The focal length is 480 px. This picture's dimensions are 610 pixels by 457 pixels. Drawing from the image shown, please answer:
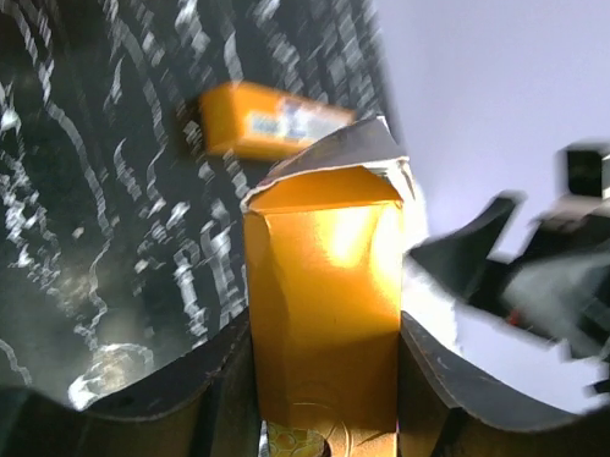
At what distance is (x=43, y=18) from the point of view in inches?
12.54

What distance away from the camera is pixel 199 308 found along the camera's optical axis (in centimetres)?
38.0

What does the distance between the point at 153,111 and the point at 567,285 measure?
312 millimetres

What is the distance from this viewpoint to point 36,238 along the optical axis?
11.48 inches

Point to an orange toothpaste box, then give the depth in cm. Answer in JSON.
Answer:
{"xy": [323, 265], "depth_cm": 11.0}

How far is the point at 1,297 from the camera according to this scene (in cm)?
27.1

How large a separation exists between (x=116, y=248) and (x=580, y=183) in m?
0.335

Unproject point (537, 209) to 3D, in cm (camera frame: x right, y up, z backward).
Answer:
(34.9, 2.9, -69.4)

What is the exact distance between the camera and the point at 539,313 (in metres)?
0.241

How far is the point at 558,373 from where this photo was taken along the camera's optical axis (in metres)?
0.722

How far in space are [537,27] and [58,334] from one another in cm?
68.8

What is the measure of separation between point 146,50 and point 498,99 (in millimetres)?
522

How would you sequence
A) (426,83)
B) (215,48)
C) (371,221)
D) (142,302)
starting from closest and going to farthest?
(371,221), (142,302), (215,48), (426,83)

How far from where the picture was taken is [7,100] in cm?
29.3

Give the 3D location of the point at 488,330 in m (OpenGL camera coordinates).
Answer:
(0.308, -0.172, -0.771)

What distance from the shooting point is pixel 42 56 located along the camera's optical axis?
314mm

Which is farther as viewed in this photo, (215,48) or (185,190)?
(215,48)

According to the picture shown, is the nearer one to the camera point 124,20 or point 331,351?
point 331,351
